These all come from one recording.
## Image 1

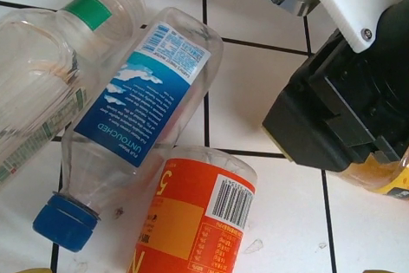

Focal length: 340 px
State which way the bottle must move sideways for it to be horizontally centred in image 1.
Right

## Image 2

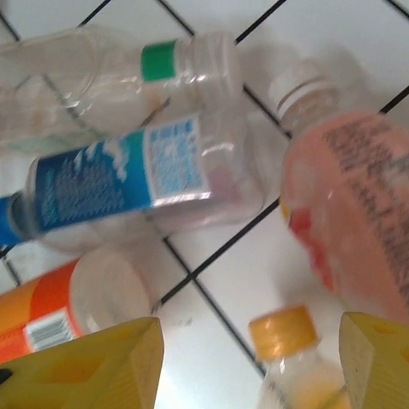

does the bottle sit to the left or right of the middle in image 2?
Right

